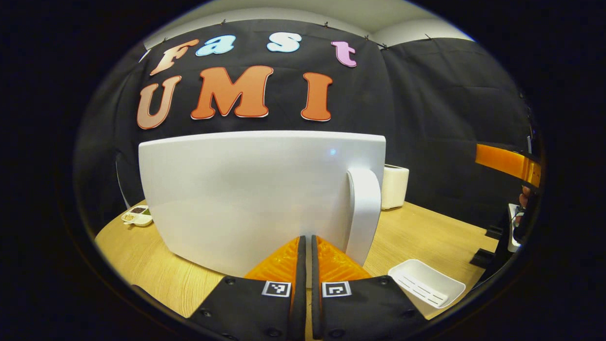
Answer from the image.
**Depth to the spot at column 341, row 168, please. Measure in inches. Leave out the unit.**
5

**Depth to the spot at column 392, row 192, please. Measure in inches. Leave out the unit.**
18

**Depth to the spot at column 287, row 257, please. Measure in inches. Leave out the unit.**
4

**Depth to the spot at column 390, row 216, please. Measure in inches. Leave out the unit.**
17

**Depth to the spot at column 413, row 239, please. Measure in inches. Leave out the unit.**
12

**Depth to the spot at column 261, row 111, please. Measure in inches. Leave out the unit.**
26

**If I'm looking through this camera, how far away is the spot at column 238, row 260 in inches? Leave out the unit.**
6

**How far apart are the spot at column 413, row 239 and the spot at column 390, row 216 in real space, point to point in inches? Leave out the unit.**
6

